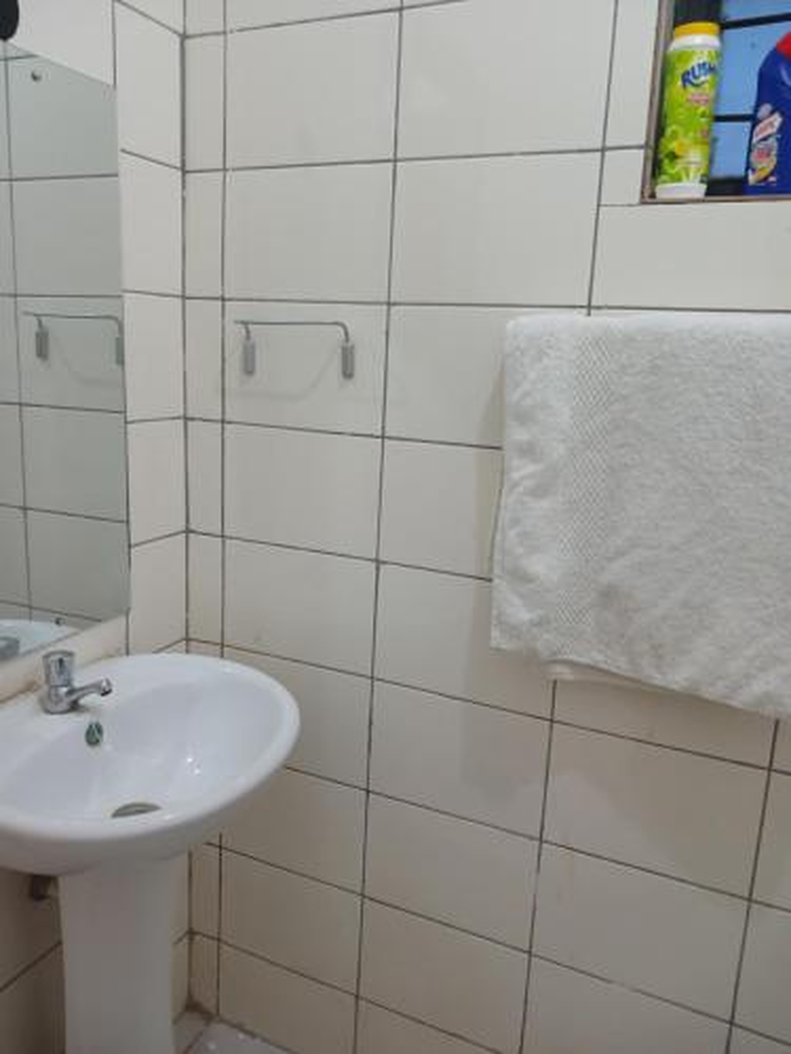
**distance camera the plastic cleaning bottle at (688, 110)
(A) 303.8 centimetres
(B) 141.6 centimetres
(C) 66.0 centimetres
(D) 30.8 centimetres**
(B)

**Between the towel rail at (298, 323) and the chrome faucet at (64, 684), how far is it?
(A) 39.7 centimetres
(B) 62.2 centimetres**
(B)

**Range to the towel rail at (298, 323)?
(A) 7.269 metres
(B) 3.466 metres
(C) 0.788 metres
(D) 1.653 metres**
(D)

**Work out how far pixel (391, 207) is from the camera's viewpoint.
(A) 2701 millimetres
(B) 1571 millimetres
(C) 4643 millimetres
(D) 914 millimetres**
(B)

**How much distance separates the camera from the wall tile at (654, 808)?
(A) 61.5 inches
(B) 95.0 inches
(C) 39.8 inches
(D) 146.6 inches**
(A)

